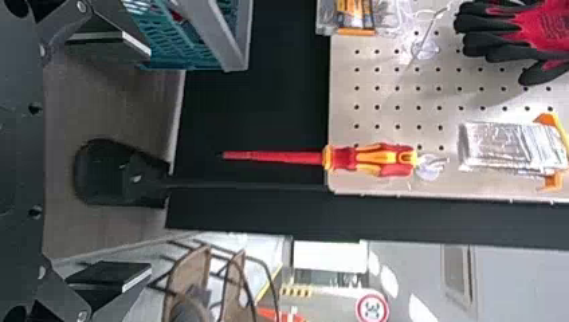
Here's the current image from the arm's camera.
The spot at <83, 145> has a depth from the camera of 12.5 in.
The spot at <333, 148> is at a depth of 12.5 in.
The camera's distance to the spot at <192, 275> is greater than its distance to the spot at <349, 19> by 39.2 in.
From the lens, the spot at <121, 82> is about 14.7 in away.
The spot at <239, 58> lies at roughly 14.7 in from the camera.
